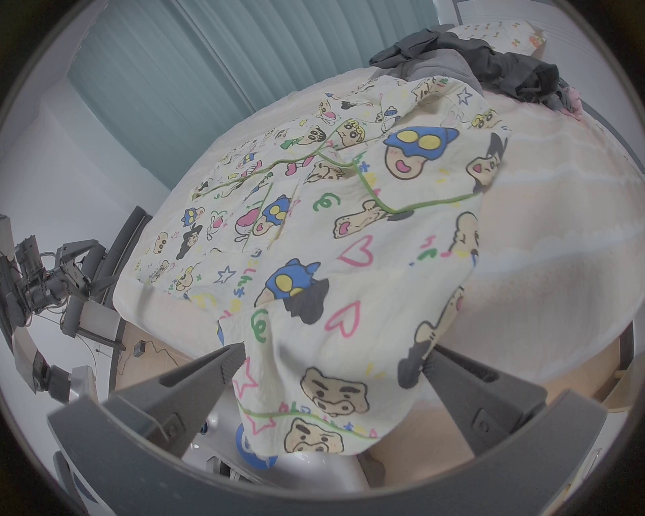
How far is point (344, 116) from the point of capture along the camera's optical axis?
0.246 meters

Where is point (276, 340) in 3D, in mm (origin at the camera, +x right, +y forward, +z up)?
(-31, 109, -56)

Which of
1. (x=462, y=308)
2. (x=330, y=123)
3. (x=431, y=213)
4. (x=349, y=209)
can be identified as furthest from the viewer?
(x=330, y=123)

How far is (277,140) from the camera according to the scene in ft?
0.976

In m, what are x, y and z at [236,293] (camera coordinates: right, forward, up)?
(-0.070, 0.133, -0.029)

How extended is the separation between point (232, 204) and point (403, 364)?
0.271 meters

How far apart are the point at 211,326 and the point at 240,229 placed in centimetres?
10.4

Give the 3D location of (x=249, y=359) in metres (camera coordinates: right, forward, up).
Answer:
(-0.051, 0.106, -0.071)

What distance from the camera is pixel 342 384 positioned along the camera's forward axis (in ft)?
0.290

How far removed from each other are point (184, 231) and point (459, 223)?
1.257ft

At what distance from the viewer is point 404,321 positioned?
8.2cm

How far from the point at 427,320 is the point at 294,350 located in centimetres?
8.1

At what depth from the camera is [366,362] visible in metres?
0.085

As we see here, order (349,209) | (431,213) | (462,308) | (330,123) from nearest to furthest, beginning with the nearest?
(462,308)
(431,213)
(349,209)
(330,123)

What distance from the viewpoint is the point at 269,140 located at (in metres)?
0.320

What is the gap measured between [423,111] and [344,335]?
0.293 meters

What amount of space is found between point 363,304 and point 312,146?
0.229m

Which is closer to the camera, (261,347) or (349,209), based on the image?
(261,347)

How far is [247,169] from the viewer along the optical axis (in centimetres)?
27.9

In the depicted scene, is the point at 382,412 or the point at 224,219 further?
the point at 224,219

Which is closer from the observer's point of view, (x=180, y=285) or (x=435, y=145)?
(x=435, y=145)

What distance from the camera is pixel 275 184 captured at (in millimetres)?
198

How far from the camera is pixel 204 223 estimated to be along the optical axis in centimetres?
24.8
